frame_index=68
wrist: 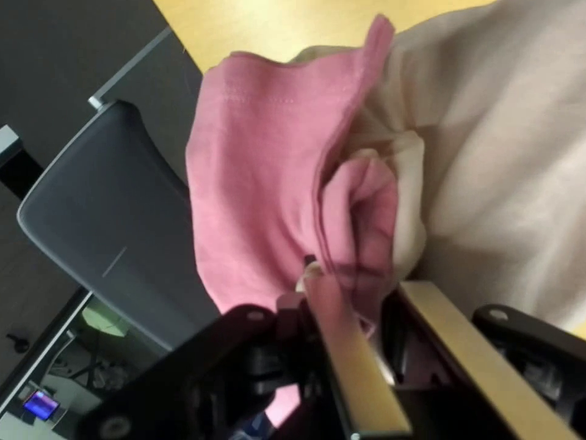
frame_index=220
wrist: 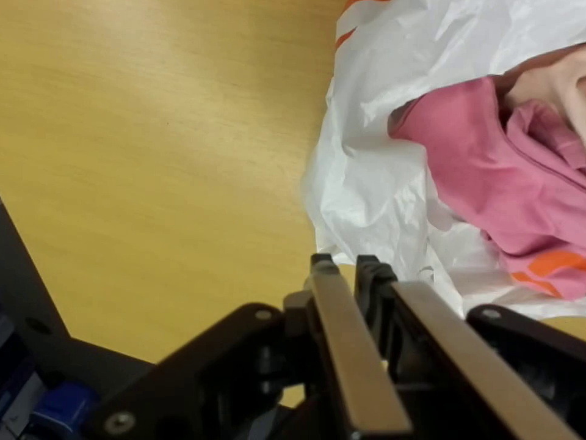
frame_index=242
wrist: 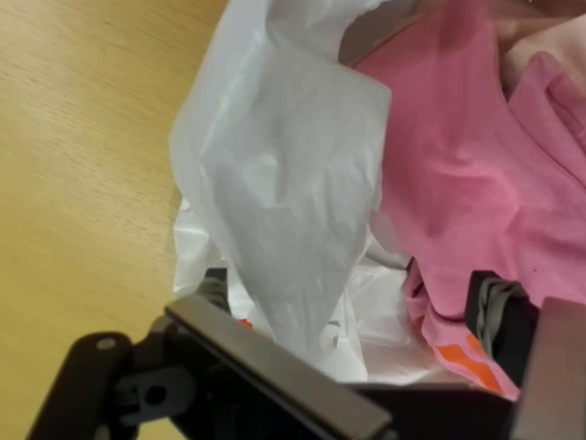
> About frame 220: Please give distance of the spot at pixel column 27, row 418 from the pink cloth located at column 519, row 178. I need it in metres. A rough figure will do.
Just about 4.25 m.
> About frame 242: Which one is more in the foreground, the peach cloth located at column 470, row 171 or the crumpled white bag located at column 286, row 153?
The crumpled white bag is in front.
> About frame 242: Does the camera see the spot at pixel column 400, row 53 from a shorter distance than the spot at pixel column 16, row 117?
yep
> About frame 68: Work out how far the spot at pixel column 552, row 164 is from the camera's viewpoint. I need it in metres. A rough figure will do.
Roughly 0.15 m from the viewpoint.
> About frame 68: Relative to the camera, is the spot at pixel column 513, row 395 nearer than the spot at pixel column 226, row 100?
yep
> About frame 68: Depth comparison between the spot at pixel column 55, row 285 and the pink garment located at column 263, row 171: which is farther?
The spot at pixel column 55, row 285, by depth.
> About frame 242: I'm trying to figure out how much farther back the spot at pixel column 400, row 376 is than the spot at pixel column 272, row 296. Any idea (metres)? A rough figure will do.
Estimated 0.11 m.
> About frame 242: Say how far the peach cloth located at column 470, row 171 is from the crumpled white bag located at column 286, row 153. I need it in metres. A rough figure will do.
I'd say 0.09 m.
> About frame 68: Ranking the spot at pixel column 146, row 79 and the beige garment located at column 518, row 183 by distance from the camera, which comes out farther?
It's the spot at pixel column 146, row 79.
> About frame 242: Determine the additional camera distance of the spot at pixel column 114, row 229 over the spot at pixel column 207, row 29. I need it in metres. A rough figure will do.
0.08 m.
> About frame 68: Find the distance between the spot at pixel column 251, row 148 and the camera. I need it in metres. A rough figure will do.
It's roughly 0.16 m from the lens.
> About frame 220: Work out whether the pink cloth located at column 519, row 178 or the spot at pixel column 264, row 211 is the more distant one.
The spot at pixel column 264, row 211 is further.
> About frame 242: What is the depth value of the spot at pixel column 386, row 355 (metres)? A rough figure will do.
The spot at pixel column 386, row 355 sits about 0.27 m away.
